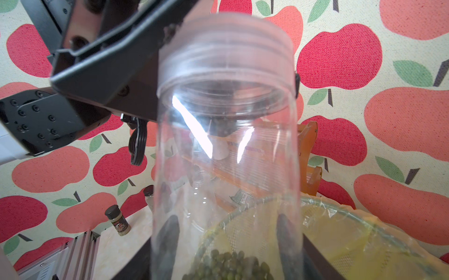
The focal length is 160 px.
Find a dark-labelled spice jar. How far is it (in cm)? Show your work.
Position in the image: (113, 212)
Edge pixels: (109, 207), (125, 234)
Size in the image = √((125 - 109)² + (234 - 207)²) = 31 px
Actual size ≈ 11.2 cm
Distance = focal length · actual size / size in the image = 160 · 11.2 / 31 = 57.8 cm
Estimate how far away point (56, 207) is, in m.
0.57
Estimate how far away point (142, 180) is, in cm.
70.2
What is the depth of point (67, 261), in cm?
54.2
